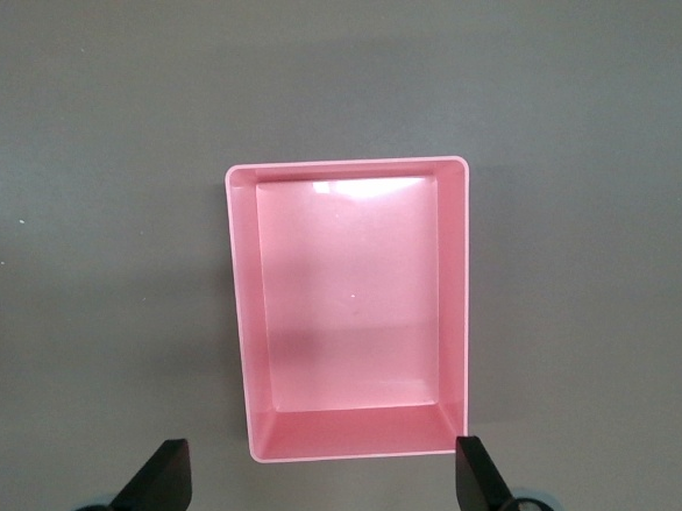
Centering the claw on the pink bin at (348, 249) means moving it 1 centimetre right and 5 centimetres up.
